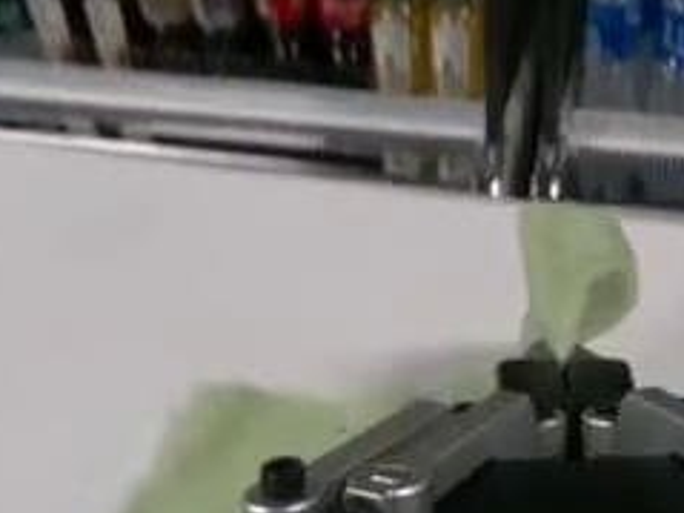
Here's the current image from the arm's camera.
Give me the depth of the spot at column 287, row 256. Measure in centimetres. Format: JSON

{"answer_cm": 33.3}

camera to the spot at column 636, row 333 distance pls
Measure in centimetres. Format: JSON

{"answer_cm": 28.6}

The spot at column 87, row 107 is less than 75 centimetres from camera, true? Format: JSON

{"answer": false}

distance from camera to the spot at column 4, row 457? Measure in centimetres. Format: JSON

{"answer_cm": 28.7}

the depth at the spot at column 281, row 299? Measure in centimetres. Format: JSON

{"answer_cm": 31.8}

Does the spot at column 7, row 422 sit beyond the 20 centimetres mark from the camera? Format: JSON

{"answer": true}

